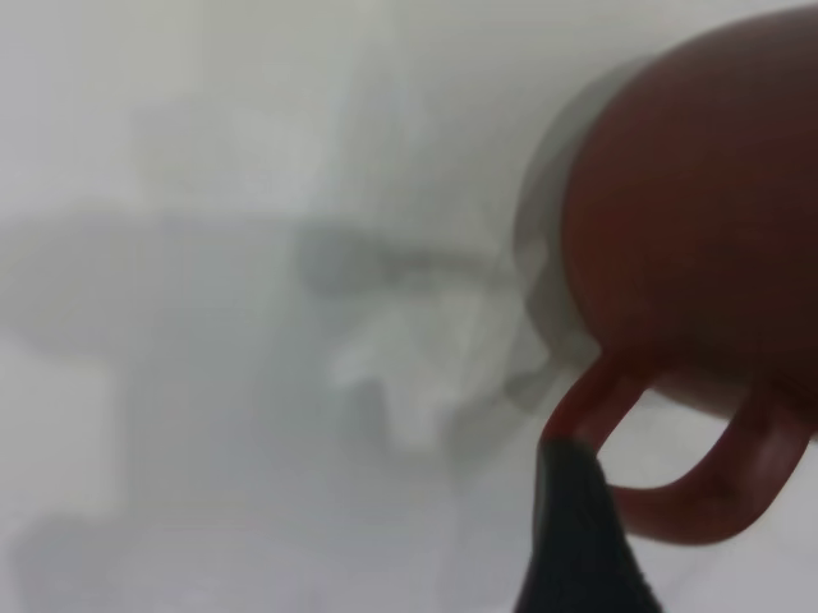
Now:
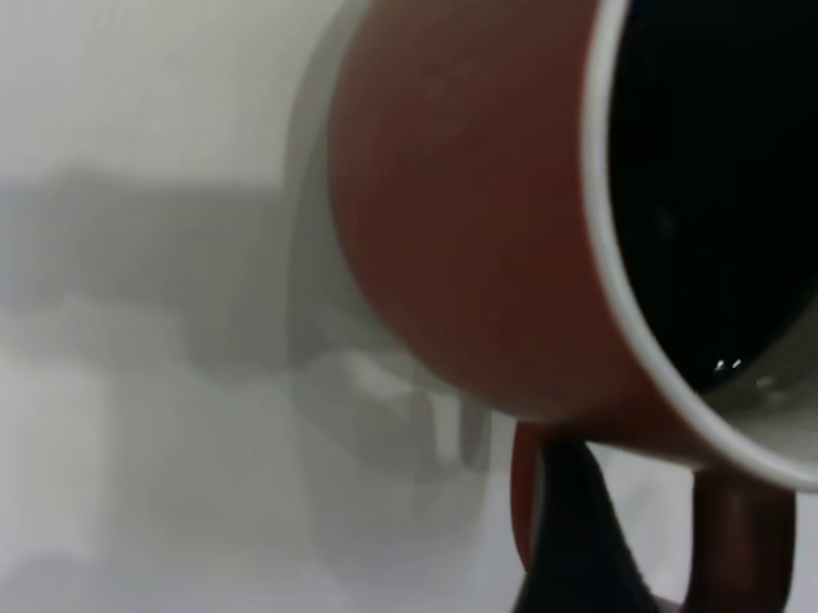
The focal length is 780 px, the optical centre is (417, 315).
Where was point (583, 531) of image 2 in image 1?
on the gripper
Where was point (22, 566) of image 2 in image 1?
out of view
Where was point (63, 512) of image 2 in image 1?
out of view
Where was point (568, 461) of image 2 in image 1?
on the gripper
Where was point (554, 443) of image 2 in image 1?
on the gripper
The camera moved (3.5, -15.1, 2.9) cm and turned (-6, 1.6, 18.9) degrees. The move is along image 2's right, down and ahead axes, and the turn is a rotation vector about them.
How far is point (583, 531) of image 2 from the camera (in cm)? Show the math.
Same point in image 1: it moves with the camera, so can't triangulate
Depth ≈ 9.7 cm
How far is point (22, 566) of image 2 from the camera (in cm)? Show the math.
Same point in image 1: out of view, so can't triangulate
Depth ≈ 15.8 cm
